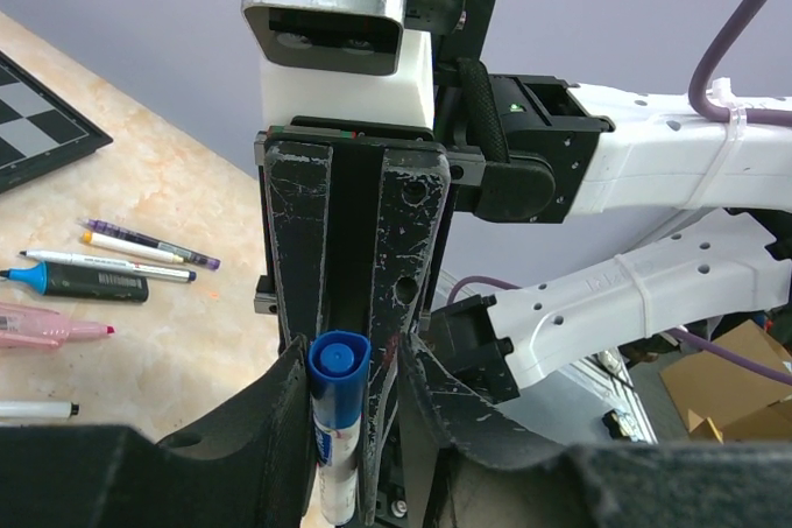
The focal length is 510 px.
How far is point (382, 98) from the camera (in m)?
0.166
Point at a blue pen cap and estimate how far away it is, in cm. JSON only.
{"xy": [340, 349], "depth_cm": 13.0}
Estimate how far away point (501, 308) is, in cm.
39.8
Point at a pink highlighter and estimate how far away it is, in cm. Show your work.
Pixel: (5, 325)
Opposite edges: (5, 347), (12, 304)
Size in the image = √((12 - 5)² + (347 - 304)²) = 44 px
Actual size ≈ 2.7 cm
Distance = focal length · actual size / size in the image = 510 · 2.7 / 44 = 31.3 cm
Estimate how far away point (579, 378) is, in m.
0.804
